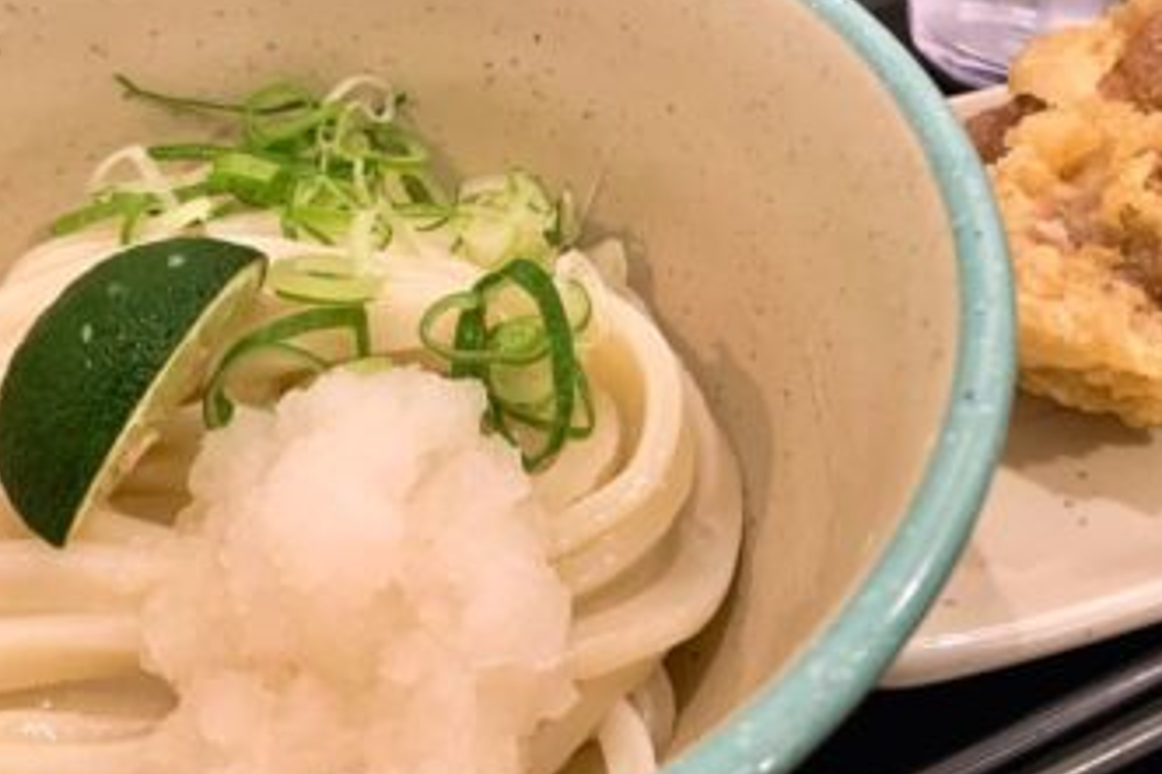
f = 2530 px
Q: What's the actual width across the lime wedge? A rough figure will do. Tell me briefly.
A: Roughly 2 centimeters.
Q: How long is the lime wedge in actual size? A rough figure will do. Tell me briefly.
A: My estimate is 4 centimeters.
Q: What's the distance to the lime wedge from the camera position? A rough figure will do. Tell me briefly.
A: 31 centimeters or so.
